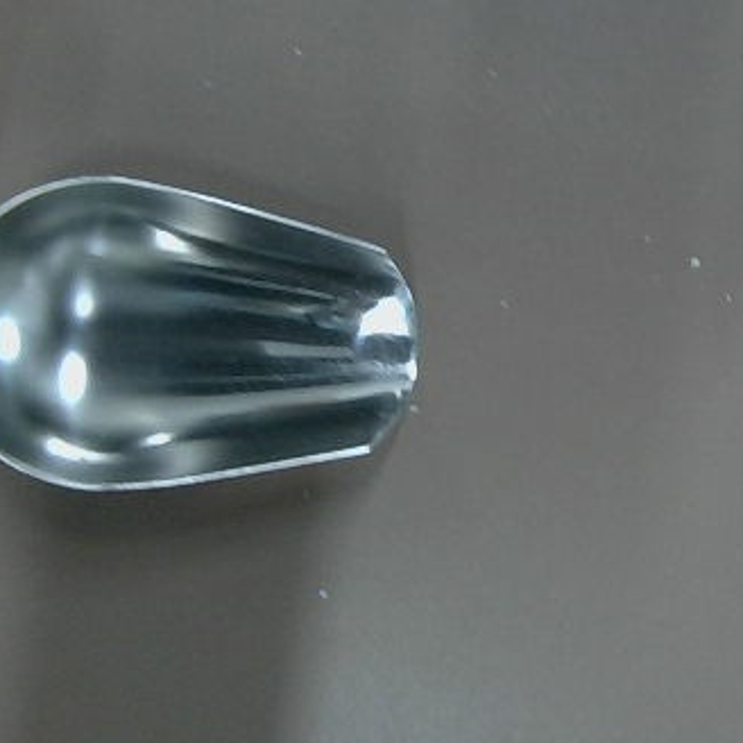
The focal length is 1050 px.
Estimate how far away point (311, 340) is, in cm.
36.4
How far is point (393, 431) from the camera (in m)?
0.375
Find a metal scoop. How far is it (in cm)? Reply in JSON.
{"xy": [182, 334], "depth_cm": 35.4}
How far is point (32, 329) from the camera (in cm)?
34.2
